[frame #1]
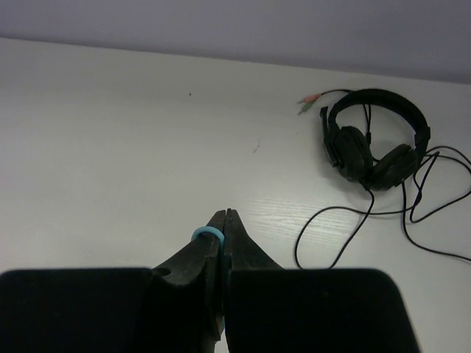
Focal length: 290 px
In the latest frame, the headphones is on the right.
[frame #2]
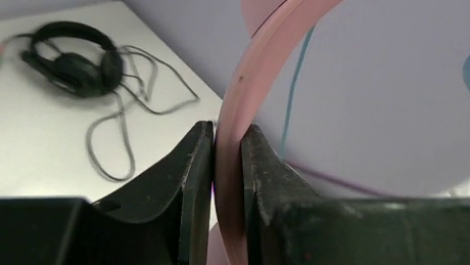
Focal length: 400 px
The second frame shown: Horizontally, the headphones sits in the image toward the left.
